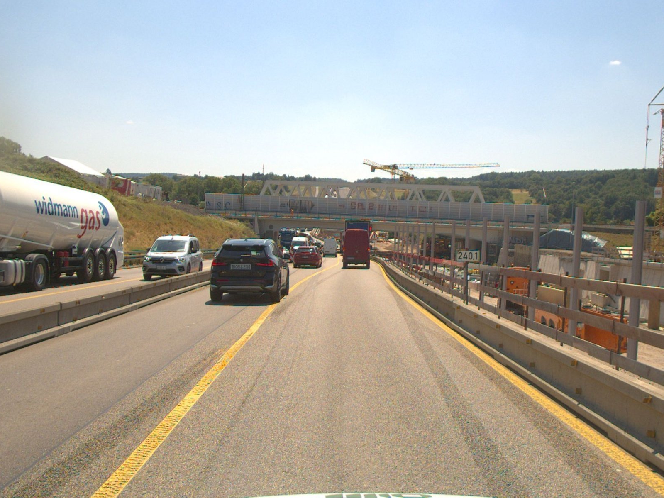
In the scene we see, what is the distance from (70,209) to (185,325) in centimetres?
1250

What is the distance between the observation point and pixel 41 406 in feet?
20.6

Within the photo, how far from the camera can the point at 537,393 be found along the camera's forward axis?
23.4ft

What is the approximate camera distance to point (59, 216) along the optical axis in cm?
2204

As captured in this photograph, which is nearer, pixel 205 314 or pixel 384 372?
pixel 384 372

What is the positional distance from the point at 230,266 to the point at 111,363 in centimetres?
808

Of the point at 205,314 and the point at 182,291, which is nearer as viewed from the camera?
the point at 205,314

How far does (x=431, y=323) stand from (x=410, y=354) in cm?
407

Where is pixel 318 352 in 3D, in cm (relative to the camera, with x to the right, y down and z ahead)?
(-19, 141, 964)

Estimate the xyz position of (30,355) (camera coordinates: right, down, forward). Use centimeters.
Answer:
(-398, 135, 892)

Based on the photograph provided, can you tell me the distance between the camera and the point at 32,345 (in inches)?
388

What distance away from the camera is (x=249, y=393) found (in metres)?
6.78

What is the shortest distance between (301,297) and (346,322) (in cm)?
590

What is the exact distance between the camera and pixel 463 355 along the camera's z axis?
9.61m

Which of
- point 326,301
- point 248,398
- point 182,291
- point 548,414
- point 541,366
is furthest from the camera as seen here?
point 182,291

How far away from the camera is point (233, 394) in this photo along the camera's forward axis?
6751 millimetres

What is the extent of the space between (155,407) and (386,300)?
517 inches

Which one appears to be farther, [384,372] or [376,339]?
[376,339]

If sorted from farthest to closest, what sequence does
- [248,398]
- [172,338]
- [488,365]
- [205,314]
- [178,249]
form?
[178,249]
[205,314]
[172,338]
[488,365]
[248,398]

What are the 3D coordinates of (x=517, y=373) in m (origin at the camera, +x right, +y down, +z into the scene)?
(2.28, 1.46, 8.20)

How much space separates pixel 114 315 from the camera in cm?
1354

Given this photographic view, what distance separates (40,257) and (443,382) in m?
16.5

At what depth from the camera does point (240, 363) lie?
858cm
